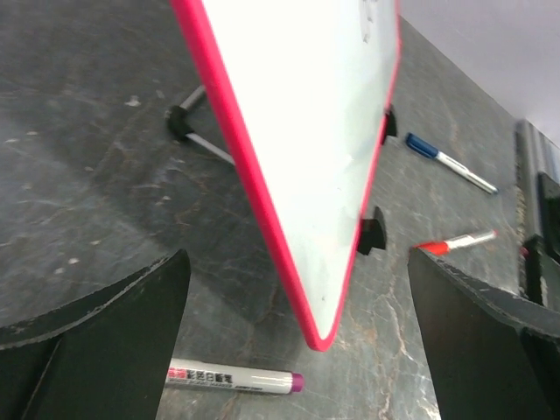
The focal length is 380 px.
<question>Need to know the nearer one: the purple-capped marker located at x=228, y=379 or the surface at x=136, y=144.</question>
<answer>the purple-capped marker located at x=228, y=379</answer>
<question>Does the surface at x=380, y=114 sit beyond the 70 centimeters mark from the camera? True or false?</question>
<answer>false</answer>
